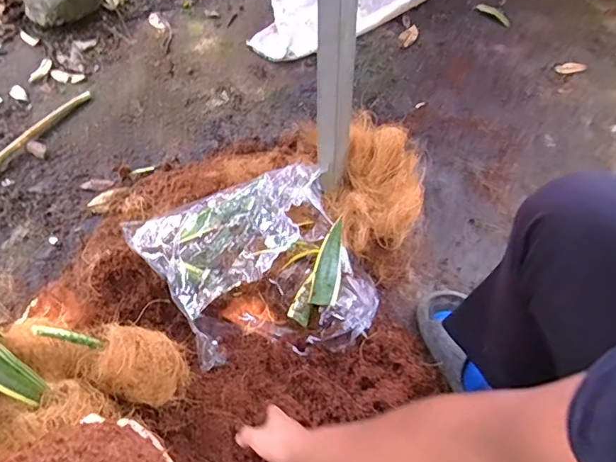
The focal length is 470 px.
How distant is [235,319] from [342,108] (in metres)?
0.41

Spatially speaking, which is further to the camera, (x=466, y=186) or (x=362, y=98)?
(x=362, y=98)

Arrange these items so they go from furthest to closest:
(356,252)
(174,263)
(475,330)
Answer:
(356,252) > (174,263) > (475,330)

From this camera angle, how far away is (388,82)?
1220 millimetres

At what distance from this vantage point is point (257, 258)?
804 mm

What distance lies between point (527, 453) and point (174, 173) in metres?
0.83

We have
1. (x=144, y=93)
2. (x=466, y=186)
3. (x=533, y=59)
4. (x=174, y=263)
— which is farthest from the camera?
(x=533, y=59)

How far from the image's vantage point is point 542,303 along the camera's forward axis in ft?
1.53

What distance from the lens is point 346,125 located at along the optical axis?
2.803ft

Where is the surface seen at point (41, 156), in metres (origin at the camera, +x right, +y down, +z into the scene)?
(-0.623, -0.173, 1.027)

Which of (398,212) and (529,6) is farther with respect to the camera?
(529,6)

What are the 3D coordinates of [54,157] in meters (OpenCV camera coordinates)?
(-0.593, -0.171, 1.030)

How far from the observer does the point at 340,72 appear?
2.519ft

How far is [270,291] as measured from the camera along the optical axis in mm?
817

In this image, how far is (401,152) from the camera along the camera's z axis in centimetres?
95.3

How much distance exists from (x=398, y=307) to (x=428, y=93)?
589 millimetres

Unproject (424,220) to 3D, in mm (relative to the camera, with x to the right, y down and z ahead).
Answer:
(227, -23, 994)

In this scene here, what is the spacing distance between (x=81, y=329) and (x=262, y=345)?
29.3cm

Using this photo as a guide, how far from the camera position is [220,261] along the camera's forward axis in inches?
31.88

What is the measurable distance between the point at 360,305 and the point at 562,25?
1.08 metres

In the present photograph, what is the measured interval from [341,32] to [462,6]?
0.89 m

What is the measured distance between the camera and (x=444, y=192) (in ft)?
3.39

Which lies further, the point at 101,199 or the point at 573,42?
the point at 573,42
